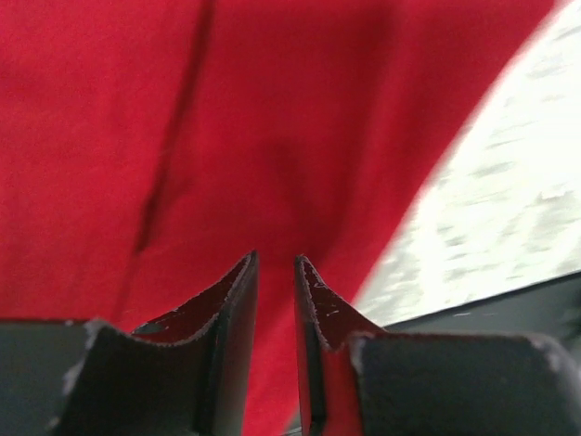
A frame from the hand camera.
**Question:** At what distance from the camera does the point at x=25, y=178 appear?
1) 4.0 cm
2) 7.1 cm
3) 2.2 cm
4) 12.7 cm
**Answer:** 4

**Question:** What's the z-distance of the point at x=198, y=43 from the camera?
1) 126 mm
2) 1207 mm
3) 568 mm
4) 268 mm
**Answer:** 1

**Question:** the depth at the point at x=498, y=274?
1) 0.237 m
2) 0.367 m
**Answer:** 1

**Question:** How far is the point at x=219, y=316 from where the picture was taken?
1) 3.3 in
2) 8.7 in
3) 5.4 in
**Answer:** 1

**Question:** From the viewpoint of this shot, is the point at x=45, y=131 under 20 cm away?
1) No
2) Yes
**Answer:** 2

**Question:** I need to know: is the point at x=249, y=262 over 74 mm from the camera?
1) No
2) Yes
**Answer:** 2

